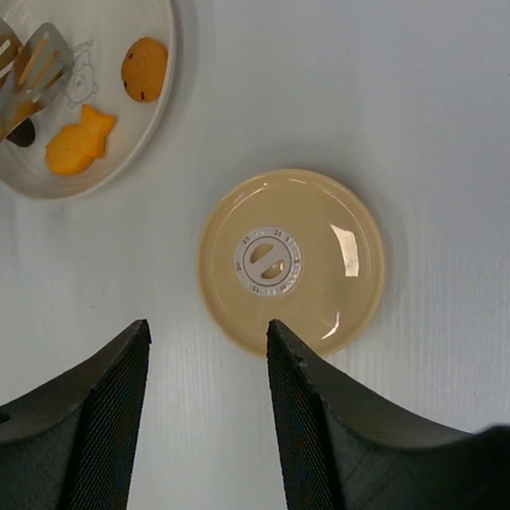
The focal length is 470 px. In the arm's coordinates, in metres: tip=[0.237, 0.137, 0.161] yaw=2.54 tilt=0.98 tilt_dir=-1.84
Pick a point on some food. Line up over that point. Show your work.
Food: pixel (143, 71)
Spot straight below the gripper: (313, 305)
Error right in the image ~ -0.116 m
Error up in the image ~ 0.159 m
Image right, in the arm's axes = (cos(yaw), sin(yaw)) = (cos(2.54), sin(2.54)) = (-0.824, 0.566)
Image up, in the arm's axes = (-sin(yaw), cos(yaw)) = (-0.566, -0.824)
Move = error right * image right + error up * image up = -0.116 * (-0.824, 0.566) + 0.159 * (-0.566, -0.824) = (0.006, -0.197) m
Target = tip + move = (0.237, 0.137) + (0.006, -0.197) = (0.243, -0.060) m
Length of the move = sqrt(0.006**2 + (-0.197)**2) = 0.197 m
Lined up before moving (within 0.02 m)? 0.197 >= 0.02, so no
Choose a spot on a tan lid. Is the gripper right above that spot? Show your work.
Tan lid: pixel (292, 253)
Spot straight below the gripper: (313, 305)
Error right in the image ~ -0.012 m
Error up in the image ~ 0.032 m
Image right, in the arm's axes = (cos(yaw), sin(yaw)) = (cos(2.54), sin(2.54)) = (-0.824, 0.566)
Image up, in the arm's axes = (-sin(yaw), cos(yaw)) = (-0.566, -0.824)
Move = error right * image right + error up * image up = -0.012 * (-0.824, 0.566) + 0.032 * (-0.566, -0.824) = (-0.008, -0.033) m
Target = tip + move = (0.237, 0.137) + (-0.008, -0.033) = (0.229, 0.104) m
Length of the move = sqrt((-0.008)**2 + (-0.033)**2) = 0.034 m
Lined up (within 0.02 m)? 0.034 >= 0.02, so no
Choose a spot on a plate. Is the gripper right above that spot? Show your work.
Plate: pixel (103, 11)
Spot straight below the gripper: (313, 305)
Error right in the image ~ -0.156 m
Error up in the image ~ 0.215 m
Image right, in the arm's axes = (cos(yaw), sin(yaw)) = (cos(2.54), sin(2.54)) = (-0.824, 0.566)
Image up, in the arm's axes = (-sin(yaw), cos(yaw)) = (-0.566, -0.824)
Move = error right * image right + error up * image up = -0.156 * (-0.824, 0.566) + 0.215 * (-0.566, -0.824) = (0.007, -0.265) m
Target = tip + move = (0.237, 0.137) + (0.007, -0.265) = (0.244, -0.128) m
Length of the move = sqrt(0.007**2 + (-0.265)**2) = 0.265 m
Lined up (within 0.02 m)? 0.265 >= 0.02, so no
